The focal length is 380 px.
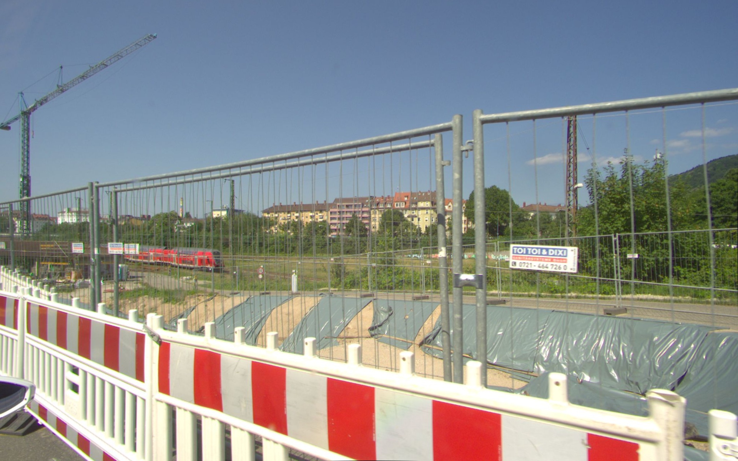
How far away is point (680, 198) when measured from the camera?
13.0 meters

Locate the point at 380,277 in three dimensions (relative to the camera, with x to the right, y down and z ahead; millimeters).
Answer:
(672, 2428, 23575)

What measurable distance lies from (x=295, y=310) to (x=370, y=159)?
17.6 m

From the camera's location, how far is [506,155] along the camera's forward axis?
1372 millimetres

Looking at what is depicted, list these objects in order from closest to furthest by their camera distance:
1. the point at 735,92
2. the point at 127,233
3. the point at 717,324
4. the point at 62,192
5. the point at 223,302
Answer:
1. the point at 735,92
2. the point at 127,233
3. the point at 62,192
4. the point at 717,324
5. the point at 223,302

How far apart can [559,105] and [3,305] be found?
4.76 m

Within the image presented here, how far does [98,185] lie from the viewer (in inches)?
131

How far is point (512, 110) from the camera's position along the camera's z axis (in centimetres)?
136

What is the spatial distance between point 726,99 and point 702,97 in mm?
155

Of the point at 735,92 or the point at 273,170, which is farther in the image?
the point at 273,170

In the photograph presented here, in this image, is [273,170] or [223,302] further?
[223,302]

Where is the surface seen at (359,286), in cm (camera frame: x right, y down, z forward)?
(-66, 320, 2561)

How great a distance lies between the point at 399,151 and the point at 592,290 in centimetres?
1508

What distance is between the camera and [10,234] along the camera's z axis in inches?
204

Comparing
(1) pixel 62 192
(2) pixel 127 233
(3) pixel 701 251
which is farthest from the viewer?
(3) pixel 701 251

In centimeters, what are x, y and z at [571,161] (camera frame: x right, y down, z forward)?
(1358, -491, 2537)

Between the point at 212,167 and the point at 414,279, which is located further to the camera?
the point at 414,279

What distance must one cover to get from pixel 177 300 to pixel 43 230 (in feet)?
80.9

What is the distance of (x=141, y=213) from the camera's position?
3334 mm

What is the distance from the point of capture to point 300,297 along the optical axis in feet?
66.9

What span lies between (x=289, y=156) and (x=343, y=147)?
39cm

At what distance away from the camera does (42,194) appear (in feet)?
13.2

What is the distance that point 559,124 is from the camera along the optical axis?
4.12 feet
